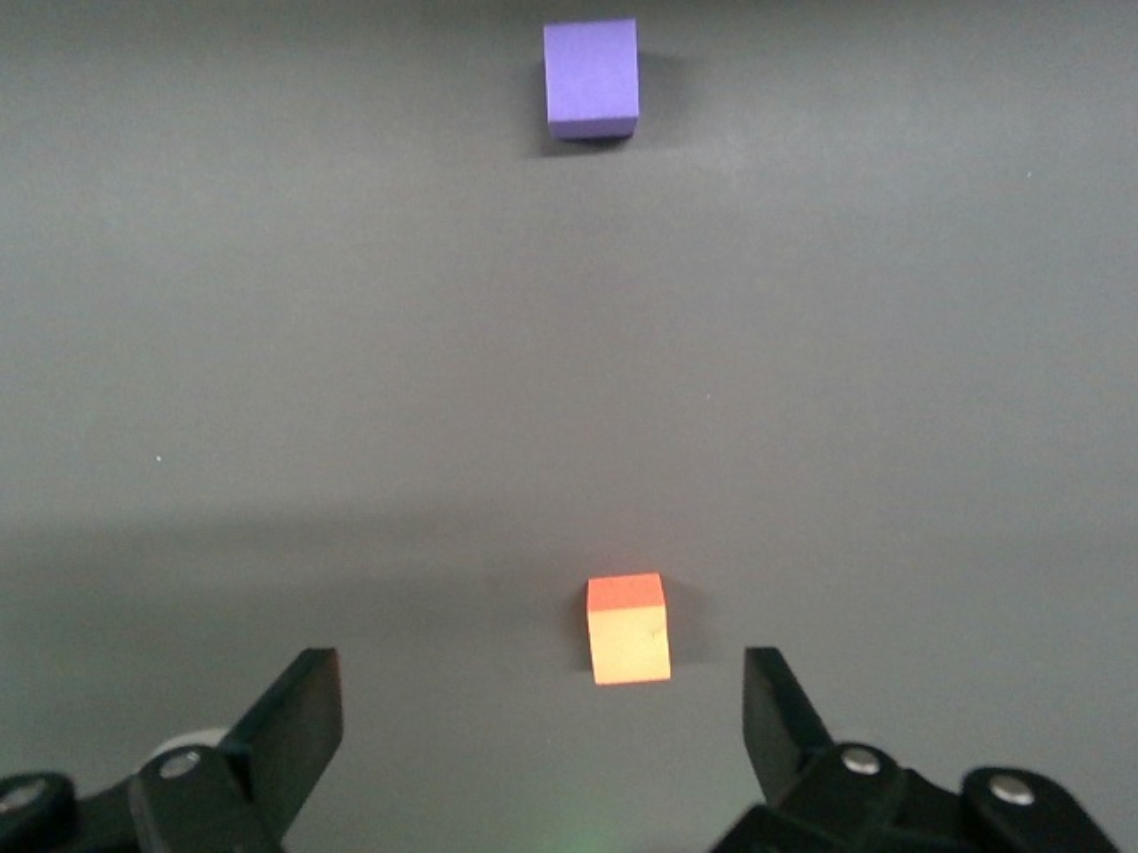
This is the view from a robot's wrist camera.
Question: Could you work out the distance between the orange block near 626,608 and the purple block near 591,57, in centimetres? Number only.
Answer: 39.7

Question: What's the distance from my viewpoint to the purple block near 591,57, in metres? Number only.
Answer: 0.454

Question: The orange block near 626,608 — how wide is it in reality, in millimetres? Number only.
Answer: 60

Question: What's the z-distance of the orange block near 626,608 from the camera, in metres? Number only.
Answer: 0.538

